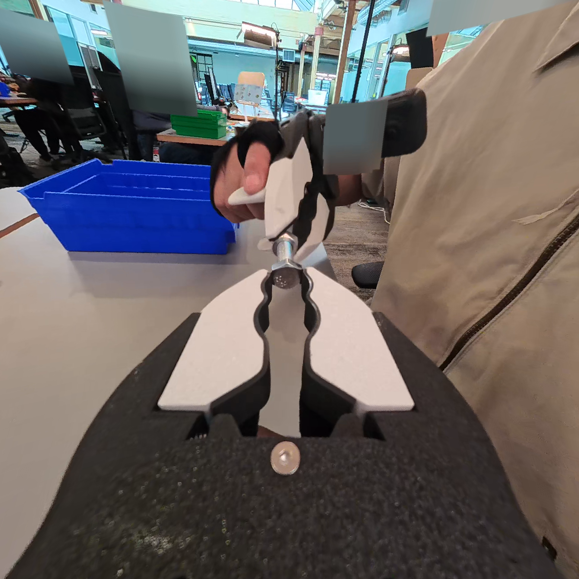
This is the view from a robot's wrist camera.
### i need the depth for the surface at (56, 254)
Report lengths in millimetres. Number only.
404

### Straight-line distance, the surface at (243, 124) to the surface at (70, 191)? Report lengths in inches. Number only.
76.1

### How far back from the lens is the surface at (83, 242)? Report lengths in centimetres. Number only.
40.2

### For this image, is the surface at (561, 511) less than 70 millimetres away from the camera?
no

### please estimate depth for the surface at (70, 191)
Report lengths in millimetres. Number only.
425

